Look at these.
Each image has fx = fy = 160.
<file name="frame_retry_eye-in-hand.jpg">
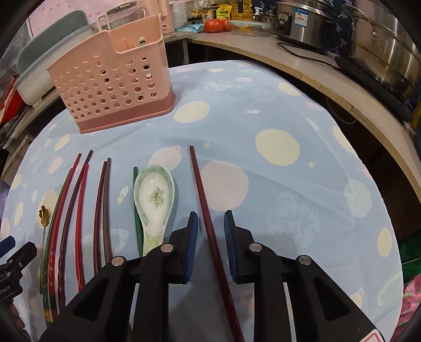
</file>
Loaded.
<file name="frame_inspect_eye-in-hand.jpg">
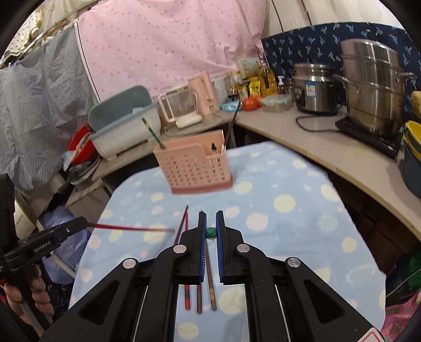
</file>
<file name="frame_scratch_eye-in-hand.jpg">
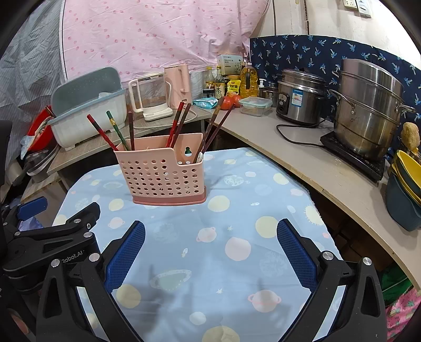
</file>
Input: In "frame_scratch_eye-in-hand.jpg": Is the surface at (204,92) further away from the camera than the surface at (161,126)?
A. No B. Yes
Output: B
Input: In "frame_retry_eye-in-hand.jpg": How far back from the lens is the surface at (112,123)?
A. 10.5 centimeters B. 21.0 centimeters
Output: B
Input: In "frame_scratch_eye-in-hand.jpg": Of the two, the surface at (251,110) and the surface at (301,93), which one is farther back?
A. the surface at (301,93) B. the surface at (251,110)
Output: B
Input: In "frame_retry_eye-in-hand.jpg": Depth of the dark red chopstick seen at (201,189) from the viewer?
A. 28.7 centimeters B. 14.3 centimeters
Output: B
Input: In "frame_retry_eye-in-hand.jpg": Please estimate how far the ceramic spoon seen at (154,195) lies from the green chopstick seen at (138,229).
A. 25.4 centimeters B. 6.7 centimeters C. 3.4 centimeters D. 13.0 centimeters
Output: C
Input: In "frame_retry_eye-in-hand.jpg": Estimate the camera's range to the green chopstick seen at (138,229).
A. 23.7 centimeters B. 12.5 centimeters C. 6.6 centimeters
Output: B
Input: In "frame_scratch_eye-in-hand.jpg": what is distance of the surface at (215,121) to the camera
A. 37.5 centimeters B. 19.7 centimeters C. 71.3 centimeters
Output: C
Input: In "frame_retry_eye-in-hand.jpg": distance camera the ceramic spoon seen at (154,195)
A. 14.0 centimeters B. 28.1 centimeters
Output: A
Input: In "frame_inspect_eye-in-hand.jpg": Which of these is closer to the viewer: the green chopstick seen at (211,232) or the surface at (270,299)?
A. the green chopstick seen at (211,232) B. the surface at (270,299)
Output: B
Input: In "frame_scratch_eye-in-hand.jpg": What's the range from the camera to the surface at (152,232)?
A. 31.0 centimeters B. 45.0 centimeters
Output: A
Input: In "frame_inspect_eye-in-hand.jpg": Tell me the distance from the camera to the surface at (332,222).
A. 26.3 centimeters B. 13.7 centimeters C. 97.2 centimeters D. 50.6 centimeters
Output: A
